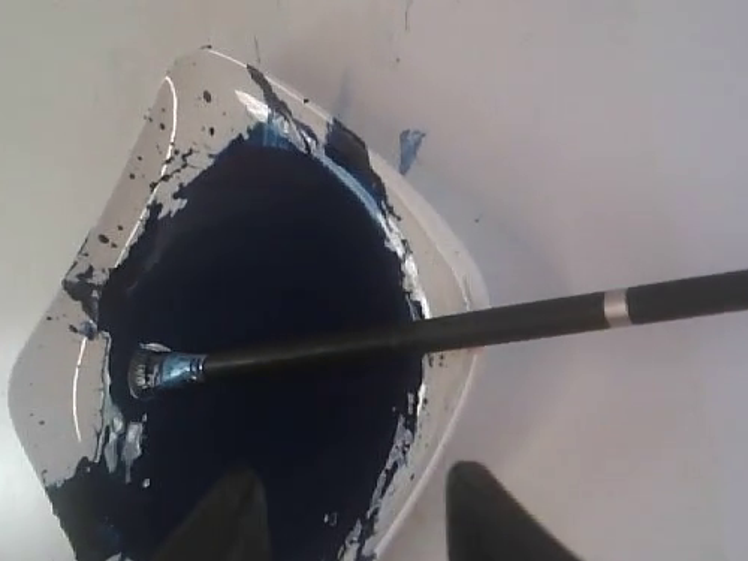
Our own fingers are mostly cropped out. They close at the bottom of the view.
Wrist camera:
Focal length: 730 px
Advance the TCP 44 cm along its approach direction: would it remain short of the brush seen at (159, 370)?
No.
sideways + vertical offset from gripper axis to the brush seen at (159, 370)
8.7 cm left / 7.1 cm down.
